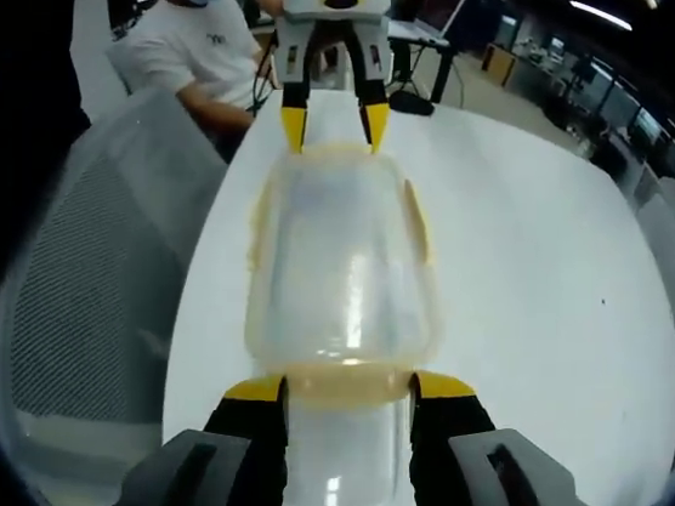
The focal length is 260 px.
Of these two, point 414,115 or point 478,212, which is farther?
point 414,115

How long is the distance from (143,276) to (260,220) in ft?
0.468

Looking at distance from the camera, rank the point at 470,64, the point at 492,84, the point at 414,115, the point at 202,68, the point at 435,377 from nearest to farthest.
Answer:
the point at 435,377 < the point at 414,115 < the point at 202,68 < the point at 492,84 < the point at 470,64

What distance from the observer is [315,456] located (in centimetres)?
16.1

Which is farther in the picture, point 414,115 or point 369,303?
point 414,115

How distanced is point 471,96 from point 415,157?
3.193 metres

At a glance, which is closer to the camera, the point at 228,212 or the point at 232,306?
the point at 232,306

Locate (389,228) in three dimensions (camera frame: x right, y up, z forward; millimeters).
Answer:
(46, 22, 227)

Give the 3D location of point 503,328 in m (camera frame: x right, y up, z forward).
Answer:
(0.176, -0.081, 0.225)

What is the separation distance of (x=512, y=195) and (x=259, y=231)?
0.384m

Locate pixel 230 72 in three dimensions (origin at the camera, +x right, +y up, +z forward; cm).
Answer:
(-32.8, 54.3, 58.3)

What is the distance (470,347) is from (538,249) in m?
0.200

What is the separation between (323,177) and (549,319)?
319 mm

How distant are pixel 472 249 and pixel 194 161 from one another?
0.365m

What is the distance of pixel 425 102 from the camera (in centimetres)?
44.2

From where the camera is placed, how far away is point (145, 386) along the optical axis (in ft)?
0.567

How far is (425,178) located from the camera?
0.339m

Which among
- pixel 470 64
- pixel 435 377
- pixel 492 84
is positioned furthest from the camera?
pixel 470 64

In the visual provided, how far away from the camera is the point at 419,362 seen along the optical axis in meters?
0.199

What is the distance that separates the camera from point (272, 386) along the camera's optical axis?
9.1cm

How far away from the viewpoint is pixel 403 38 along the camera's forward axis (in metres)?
0.421

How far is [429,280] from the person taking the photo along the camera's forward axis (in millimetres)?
249

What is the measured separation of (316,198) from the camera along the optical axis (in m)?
0.242
